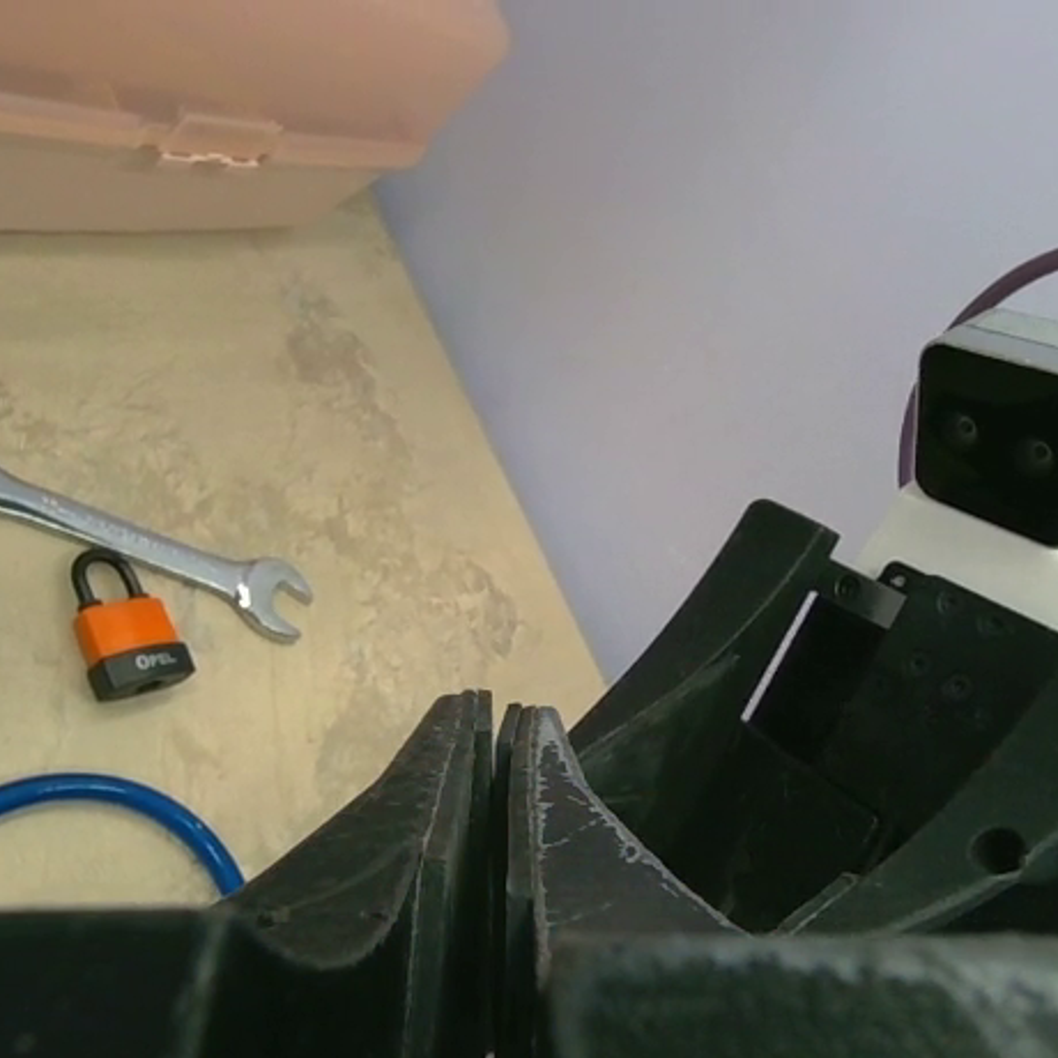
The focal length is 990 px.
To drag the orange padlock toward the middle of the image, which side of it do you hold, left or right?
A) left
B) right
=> B
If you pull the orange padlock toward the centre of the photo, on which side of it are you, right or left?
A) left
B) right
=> B
